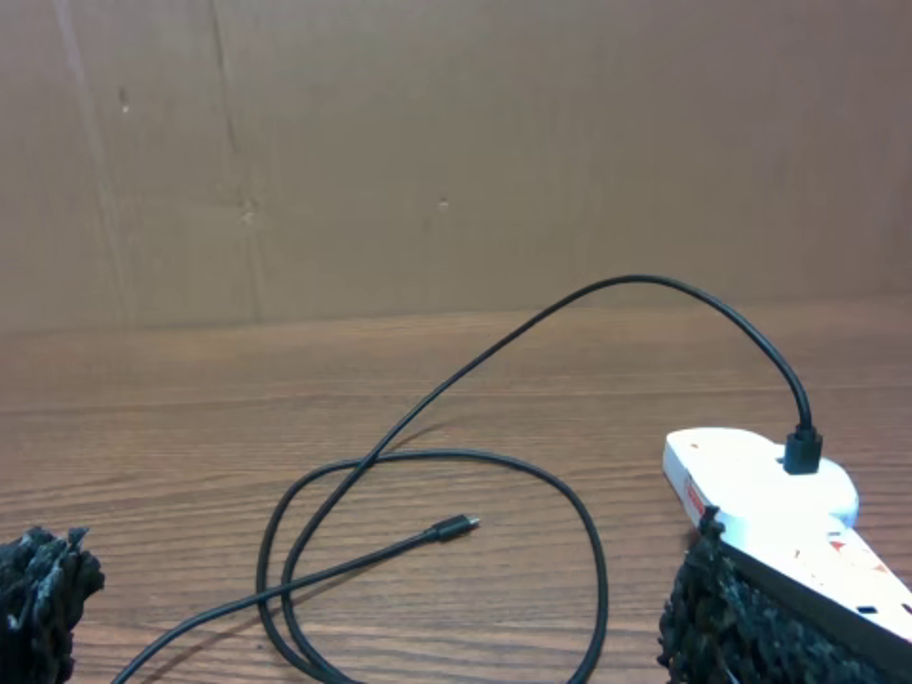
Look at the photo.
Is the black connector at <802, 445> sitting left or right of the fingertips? right
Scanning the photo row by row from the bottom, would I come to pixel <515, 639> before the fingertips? yes
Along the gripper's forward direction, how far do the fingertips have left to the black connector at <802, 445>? 16.6 cm
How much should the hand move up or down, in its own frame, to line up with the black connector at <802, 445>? 9.1 cm down
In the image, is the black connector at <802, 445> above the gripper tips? yes
